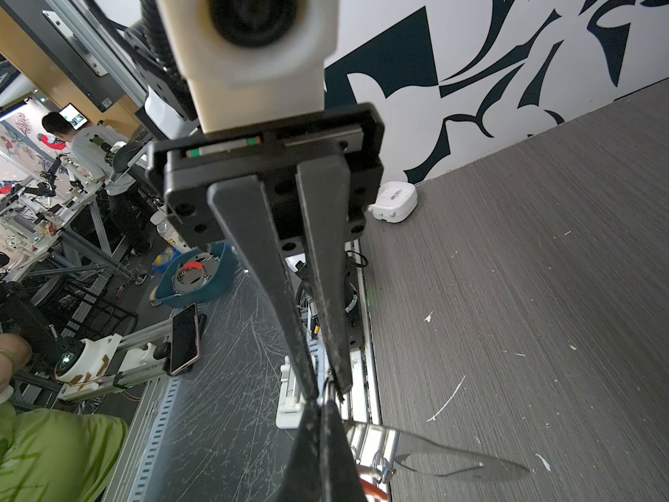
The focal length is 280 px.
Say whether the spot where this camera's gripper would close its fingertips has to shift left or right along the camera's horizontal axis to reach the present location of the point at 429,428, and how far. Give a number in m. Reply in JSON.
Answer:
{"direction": "right", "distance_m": 0.131}

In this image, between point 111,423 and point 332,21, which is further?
point 111,423

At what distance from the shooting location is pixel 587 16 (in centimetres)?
53.7

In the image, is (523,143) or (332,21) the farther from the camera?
(523,143)

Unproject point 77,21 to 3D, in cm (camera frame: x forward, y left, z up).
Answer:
(47.6, 45.2, 38.1)

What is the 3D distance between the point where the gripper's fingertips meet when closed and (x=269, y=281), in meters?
0.045

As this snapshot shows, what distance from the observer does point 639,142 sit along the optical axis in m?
0.501

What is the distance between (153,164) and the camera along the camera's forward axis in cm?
10.8

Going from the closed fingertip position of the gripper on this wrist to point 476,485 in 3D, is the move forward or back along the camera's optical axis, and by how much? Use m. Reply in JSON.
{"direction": "forward", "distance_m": 0.235}

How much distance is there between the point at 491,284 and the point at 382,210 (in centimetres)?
25.8

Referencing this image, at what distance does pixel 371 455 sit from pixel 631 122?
0.686 m

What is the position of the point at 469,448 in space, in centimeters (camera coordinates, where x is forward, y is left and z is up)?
(35.1, -16.5, -22.7)

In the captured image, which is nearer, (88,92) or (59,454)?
(88,92)

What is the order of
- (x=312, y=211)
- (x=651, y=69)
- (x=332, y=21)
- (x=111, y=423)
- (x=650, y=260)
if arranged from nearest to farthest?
1. (x=332, y=21)
2. (x=312, y=211)
3. (x=650, y=260)
4. (x=651, y=69)
5. (x=111, y=423)

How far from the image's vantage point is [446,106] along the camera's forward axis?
63.1 centimetres

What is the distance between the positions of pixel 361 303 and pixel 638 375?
1.178ft

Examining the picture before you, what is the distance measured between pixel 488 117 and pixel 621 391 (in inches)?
21.06

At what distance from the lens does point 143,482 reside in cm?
50.8

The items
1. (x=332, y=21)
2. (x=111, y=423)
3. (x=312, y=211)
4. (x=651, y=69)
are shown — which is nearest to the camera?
(x=332, y=21)

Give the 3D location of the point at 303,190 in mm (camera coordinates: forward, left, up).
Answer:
(104, 12, 21)

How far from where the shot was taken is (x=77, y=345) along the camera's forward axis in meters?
0.736

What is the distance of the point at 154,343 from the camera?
2.421 feet

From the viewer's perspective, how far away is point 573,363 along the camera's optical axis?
0.359m

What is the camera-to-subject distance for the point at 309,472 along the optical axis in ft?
0.220

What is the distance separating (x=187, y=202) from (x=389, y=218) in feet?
1.784

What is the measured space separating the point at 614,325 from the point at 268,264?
0.463 m

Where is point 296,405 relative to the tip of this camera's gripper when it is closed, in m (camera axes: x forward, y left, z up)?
(0.358, 0.057, -0.183)
